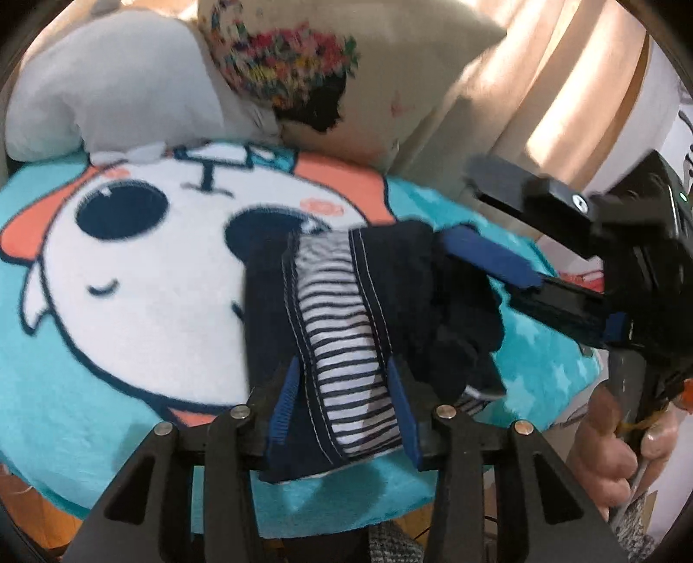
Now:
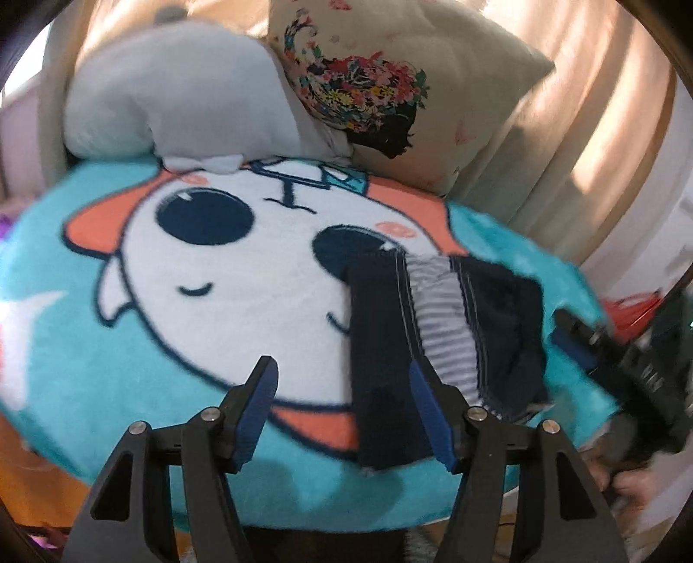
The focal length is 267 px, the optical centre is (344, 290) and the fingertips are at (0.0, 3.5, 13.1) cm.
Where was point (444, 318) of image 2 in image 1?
[331, 296]
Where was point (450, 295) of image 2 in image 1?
[339, 270]
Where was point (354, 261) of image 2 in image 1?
[258, 245]
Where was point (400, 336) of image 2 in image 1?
[285, 321]
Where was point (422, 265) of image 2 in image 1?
[315, 241]
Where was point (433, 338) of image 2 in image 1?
[319, 319]
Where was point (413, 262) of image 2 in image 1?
[307, 239]
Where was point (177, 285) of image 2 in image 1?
[86, 286]
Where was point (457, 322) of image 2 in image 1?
[347, 300]
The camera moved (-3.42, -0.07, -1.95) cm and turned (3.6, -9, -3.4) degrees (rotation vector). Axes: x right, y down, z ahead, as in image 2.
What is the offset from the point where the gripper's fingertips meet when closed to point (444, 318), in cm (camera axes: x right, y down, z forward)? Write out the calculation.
Same point in image 1: (331, 296)
Lens distortion: too large to triangulate
Estimated depth ≈ 15.5 cm
Right of the camera ≈ 6.1 cm
Down from the camera ≈ 1.7 cm
From the fingertips = (right, down, depth) - fingertips = (6.1, 1.7, 15.5) - (0.0, 3.5, 13.1) = (6.1, -1.8, 2.4) cm
If I closed now, would that point be between the fingertips? no
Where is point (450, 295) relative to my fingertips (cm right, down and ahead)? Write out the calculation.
Same point in image 1: (339, 270)
Lens distortion: too large to triangulate
Estimated depth ≈ 16.1 cm
Right of the camera ≈ 6.8 cm
Down from the camera ≈ 0.3 cm
From the fingertips = (right, down, depth) - fingertips = (6.8, 0.3, 16.1) - (0.0, 3.5, 13.1) = (6.8, -3.2, 3.0) cm
If I closed now, would that point be between the fingertips? no
